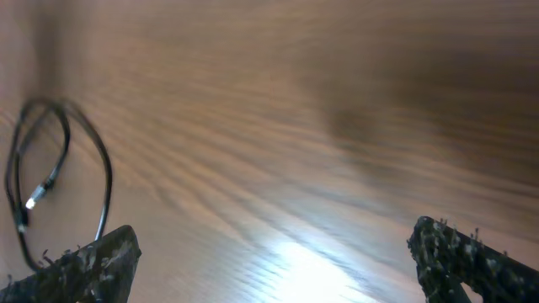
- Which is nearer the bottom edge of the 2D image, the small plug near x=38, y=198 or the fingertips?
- the fingertips
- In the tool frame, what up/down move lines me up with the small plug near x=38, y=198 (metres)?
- 0.118 m down
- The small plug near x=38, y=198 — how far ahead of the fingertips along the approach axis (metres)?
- ~0.200 m
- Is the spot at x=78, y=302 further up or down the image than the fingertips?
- down
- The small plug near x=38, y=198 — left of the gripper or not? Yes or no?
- yes
